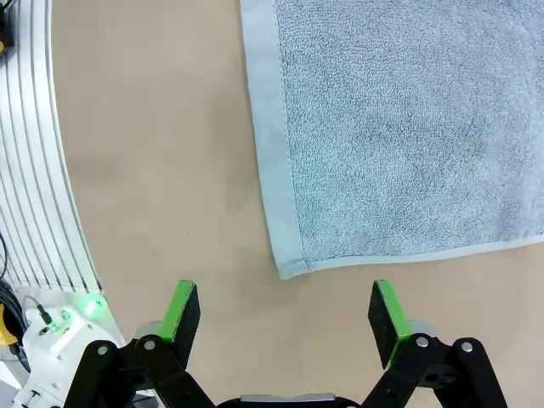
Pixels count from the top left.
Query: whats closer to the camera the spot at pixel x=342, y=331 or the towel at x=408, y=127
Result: The towel at x=408, y=127.
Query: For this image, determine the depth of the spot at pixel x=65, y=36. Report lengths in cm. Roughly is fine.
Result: About 14 centimeters.
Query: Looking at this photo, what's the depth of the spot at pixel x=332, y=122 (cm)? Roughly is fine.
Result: About 16 centimeters.
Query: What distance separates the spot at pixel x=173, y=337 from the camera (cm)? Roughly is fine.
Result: About 10 centimeters.
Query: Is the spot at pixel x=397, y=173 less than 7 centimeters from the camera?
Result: No.
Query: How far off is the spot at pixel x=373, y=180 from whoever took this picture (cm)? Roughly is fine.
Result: About 17 centimeters.
